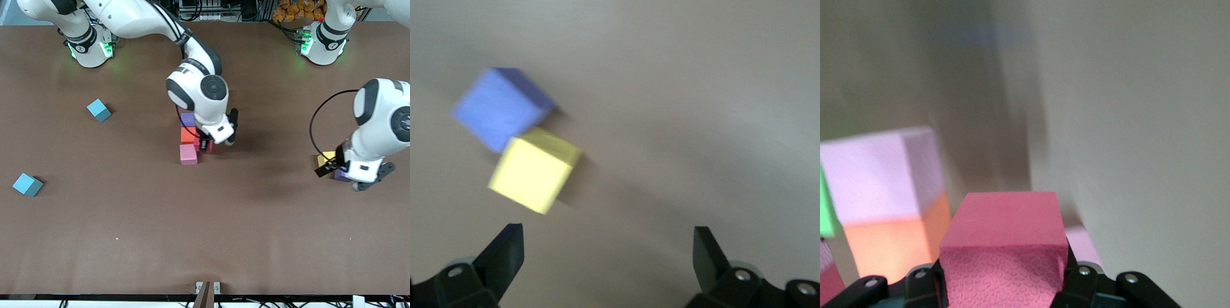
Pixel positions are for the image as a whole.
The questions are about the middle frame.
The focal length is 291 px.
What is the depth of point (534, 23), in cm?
31.4
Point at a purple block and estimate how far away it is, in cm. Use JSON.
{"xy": [501, 109], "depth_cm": 27.7}
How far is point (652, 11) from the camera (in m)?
0.309
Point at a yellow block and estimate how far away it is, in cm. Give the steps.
Location: (535, 173)
Endpoints: (519, 203), (555, 134)
Span in pixels = sqrt((555 - 519)^2 + (203 - 134)^2) = 78 px
Real span ≈ 8.4 cm
Depth = focal length * real span / span in pixels = 291 * 8.4 / 78 = 31.3 cm
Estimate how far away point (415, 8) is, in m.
0.313
